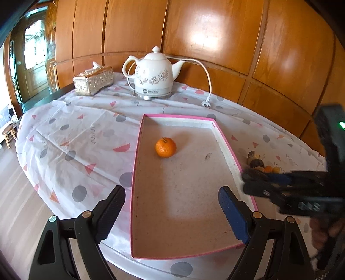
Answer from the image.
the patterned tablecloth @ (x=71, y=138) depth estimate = 26.7cm
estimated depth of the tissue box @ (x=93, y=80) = 42.9cm
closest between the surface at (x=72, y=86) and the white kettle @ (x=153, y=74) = the white kettle @ (x=153, y=74)
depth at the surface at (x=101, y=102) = 41.0cm
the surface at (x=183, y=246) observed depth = 14.7cm
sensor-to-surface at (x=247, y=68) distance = 38.5cm
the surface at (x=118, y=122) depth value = 32.9cm
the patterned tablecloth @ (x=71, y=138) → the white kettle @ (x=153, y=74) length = 32.1cm
